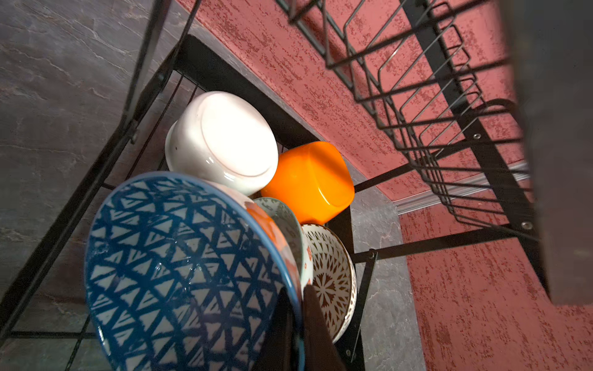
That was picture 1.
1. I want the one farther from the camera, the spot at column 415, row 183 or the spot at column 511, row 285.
the spot at column 415, row 183
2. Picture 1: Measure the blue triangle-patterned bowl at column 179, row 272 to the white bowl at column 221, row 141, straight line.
4.1 inches
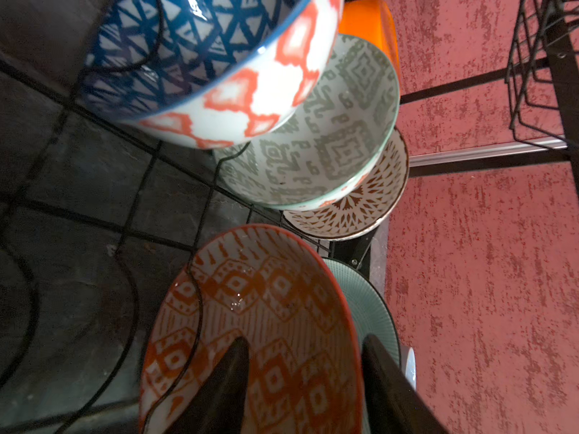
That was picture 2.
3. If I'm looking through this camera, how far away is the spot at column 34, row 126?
4.2 inches
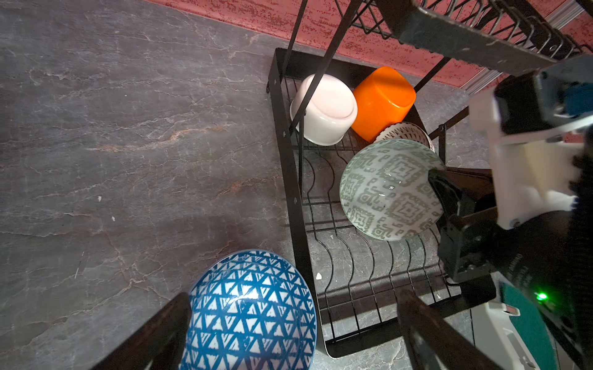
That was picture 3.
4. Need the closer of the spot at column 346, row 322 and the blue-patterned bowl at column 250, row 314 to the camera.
the blue-patterned bowl at column 250, row 314
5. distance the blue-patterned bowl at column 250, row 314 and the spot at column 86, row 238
7.7 inches
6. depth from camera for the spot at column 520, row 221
5.6 inches
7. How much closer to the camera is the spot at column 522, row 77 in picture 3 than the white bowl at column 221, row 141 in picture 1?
2.6 inches
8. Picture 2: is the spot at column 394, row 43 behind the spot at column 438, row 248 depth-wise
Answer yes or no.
no
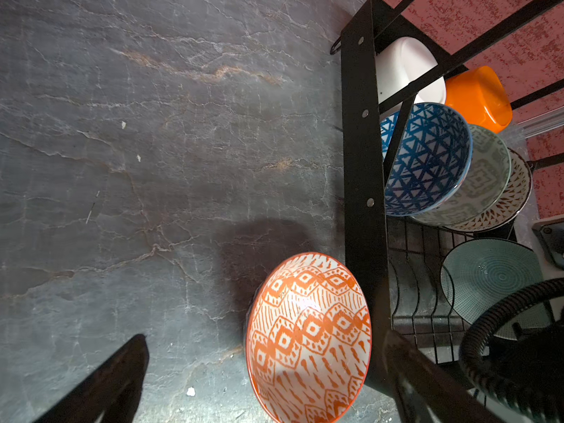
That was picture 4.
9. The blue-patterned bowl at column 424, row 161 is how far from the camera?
11.6 inches
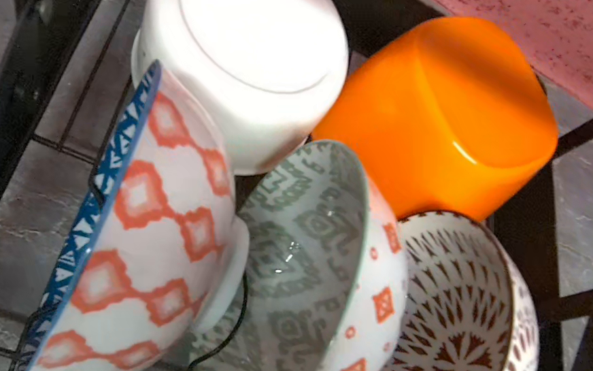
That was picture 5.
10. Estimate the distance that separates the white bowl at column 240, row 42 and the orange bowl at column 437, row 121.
3.7 inches
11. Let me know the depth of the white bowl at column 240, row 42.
8.5 inches
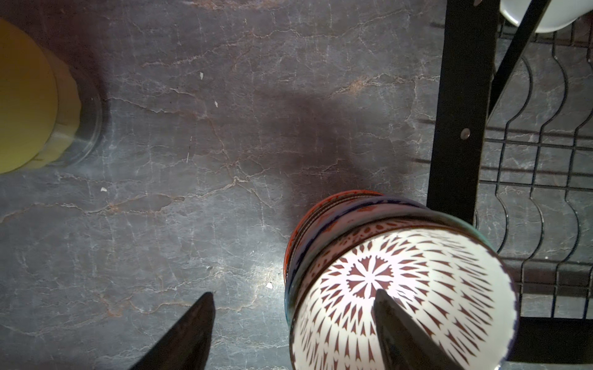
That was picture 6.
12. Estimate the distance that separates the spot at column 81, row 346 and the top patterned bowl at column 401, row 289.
12.3 inches
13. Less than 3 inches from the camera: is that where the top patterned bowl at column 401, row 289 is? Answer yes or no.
no
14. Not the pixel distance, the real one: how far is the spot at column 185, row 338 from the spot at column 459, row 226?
4.7 inches
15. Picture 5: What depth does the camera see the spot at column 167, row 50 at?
7.8 inches
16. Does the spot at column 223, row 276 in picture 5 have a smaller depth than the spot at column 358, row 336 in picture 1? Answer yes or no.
yes
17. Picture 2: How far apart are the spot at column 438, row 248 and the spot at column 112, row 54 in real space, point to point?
27.1 inches
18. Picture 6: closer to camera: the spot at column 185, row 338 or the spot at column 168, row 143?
the spot at column 185, row 338
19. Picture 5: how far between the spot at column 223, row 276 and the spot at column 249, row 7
5.0 inches
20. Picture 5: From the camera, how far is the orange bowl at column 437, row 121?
8.6 inches
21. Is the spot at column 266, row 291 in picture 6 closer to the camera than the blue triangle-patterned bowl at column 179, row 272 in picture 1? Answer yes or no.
no
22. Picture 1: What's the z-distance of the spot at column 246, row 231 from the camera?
5.0 inches
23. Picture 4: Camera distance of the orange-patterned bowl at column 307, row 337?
9.0 inches
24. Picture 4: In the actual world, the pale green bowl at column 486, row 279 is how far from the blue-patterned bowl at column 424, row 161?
6.8 inches
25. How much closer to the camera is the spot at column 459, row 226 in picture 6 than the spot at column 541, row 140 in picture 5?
5.7 inches
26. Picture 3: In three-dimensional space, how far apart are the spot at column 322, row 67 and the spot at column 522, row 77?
5.6 inches
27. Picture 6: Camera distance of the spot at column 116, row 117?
8.0 inches
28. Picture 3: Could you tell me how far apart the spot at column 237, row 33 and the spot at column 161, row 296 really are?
18.0 inches
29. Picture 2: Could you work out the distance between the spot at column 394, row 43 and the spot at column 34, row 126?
11.0 inches
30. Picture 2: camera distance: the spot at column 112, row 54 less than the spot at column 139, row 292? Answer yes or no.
yes
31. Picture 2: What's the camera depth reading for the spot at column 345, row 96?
6.8 inches
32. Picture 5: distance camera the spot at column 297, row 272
9.2 inches
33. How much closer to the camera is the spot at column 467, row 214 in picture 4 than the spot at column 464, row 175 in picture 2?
13.2 inches
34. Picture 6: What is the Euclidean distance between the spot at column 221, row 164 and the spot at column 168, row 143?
2.2 inches
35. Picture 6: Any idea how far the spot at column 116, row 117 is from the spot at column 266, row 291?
8.7 inches
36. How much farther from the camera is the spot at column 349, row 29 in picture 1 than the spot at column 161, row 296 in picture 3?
4.2 inches
